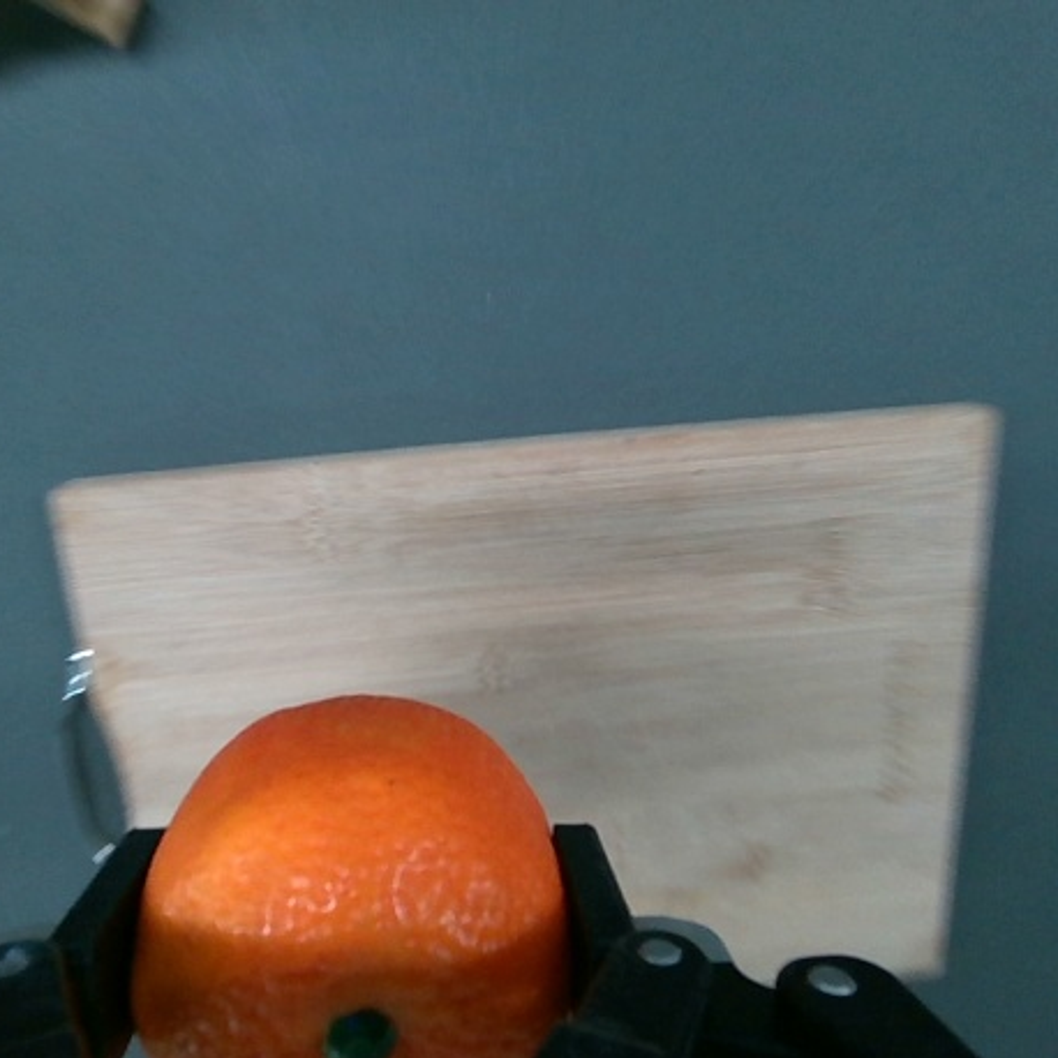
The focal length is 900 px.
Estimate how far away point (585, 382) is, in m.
0.317
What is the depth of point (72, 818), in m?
0.363
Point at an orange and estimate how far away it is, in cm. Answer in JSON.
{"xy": [354, 934], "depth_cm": 11.5}
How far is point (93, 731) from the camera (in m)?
0.352
